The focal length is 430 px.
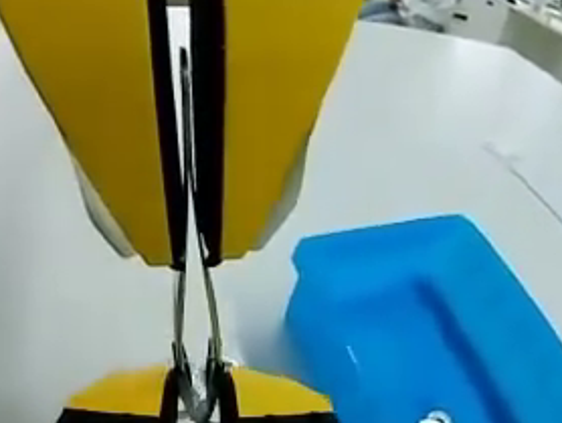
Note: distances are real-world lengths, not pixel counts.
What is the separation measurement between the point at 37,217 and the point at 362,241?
0.656 ft

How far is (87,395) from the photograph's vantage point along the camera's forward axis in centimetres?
8.3

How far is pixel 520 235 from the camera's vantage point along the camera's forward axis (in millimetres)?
339

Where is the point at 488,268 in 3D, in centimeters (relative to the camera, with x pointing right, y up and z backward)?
(12.2, -3.4, -22.7)

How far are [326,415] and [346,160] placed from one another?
30.3 centimetres

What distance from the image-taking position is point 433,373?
0.218m

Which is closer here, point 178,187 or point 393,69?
point 178,187

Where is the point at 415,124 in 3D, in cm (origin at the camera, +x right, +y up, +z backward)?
(15.4, 9.4, -45.9)

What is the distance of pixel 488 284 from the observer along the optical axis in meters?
0.227

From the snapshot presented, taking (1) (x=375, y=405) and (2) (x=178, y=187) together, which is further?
(1) (x=375, y=405)

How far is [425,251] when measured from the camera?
25.0 cm

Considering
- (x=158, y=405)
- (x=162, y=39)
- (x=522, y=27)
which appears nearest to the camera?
(x=162, y=39)

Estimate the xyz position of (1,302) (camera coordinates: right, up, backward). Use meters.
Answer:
(-0.147, -0.053, -0.191)

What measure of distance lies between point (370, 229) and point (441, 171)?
0.686 ft

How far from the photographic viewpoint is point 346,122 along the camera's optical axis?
428 mm

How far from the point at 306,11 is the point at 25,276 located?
225 mm

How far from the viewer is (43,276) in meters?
0.212

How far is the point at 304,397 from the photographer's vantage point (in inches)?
3.61

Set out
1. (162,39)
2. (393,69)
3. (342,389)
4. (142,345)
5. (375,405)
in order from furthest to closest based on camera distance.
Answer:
(393,69), (142,345), (342,389), (375,405), (162,39)

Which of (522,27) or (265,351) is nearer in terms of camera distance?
(265,351)

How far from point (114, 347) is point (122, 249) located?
6.23 inches

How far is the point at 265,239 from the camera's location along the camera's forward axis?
0.065 m

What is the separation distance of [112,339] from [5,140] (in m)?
0.213
